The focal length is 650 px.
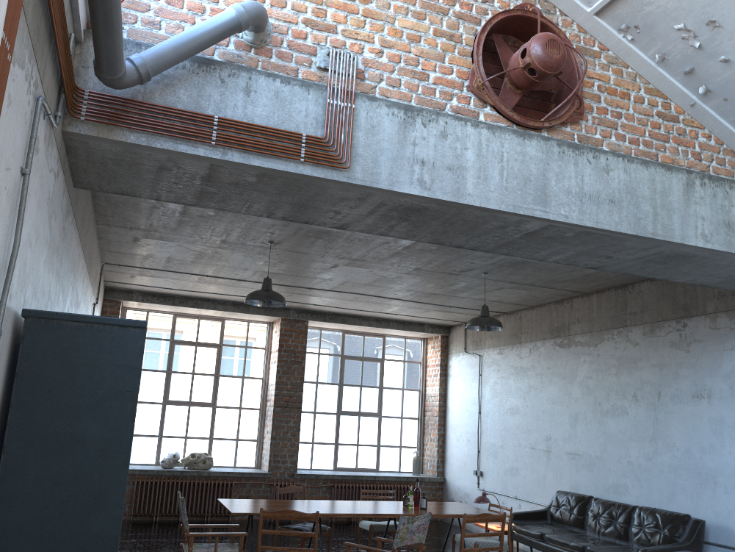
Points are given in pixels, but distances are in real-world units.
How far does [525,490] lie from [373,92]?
793 centimetres

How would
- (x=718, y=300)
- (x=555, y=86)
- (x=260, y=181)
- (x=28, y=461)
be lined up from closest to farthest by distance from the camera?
(x=28, y=461)
(x=260, y=181)
(x=555, y=86)
(x=718, y=300)

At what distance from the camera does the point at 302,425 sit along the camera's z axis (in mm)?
13142

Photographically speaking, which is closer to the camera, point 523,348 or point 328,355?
point 523,348

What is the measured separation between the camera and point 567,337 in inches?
393

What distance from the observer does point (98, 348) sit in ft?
10.4

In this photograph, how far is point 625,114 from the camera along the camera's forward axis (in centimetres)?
552

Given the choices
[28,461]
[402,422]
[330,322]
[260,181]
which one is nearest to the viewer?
[28,461]

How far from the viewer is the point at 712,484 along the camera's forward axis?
7269mm

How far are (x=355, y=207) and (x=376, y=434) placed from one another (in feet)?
31.4

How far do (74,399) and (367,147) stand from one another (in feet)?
8.07

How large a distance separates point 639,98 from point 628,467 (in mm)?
5050

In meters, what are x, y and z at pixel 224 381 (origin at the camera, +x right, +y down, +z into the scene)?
(-2.81, 2.07, 12.76)

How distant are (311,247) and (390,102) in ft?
11.7

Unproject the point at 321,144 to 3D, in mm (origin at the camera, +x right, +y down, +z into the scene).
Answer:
(-308, -874, 4332)

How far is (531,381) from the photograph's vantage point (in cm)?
1072

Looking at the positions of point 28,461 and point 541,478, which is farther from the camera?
point 541,478

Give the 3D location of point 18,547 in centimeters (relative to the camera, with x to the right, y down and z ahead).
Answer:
(-156, 121, 290)

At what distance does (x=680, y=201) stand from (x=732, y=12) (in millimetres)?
1452

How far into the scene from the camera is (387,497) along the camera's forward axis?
9.11m

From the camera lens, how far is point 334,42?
15.3ft

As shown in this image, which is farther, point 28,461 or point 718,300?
point 718,300

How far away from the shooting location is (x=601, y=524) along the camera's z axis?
821cm
